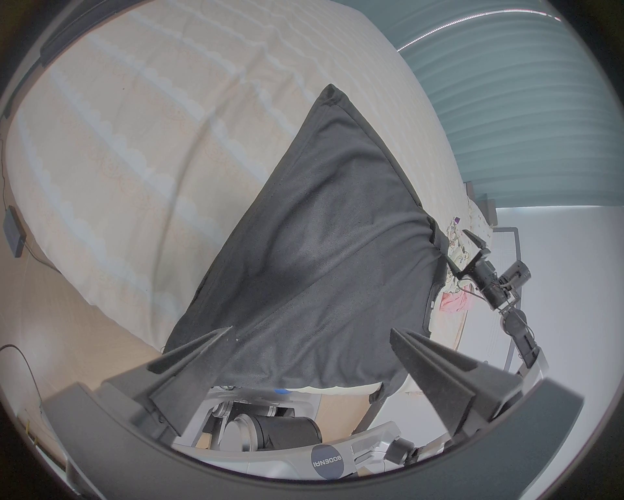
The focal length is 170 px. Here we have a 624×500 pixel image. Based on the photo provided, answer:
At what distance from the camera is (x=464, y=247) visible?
517 mm

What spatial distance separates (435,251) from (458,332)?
104.3 cm

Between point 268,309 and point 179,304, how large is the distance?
0.084 metres

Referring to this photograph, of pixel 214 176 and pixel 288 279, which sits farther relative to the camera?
pixel 288 279

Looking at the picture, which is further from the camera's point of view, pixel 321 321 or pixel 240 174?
pixel 321 321

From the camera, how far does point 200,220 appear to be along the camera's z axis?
0.429 ft

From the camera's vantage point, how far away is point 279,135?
0.562ft

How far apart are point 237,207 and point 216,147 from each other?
0.063 m

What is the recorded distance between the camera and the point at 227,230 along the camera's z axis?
0.145 metres

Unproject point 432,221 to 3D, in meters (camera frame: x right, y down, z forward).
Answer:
(0.339, -0.079, 0.410)

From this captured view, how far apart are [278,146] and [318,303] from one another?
189mm

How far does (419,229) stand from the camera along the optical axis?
36.7 cm

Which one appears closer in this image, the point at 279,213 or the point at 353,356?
the point at 279,213

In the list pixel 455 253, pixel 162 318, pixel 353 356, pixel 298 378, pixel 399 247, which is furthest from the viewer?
pixel 455 253

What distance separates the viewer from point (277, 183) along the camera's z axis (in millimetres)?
167

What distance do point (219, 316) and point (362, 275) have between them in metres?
0.192

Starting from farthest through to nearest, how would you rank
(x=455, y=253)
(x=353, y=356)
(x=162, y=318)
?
(x=455, y=253) > (x=353, y=356) > (x=162, y=318)

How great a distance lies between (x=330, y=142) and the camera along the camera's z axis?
20.2cm

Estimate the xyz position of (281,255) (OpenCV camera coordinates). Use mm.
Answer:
(-31, 6, 172)

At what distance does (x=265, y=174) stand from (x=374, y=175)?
188 millimetres

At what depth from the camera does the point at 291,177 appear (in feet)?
0.569

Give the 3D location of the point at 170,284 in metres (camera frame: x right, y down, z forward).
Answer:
(-0.120, 0.030, 0.116)

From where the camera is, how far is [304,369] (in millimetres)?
186
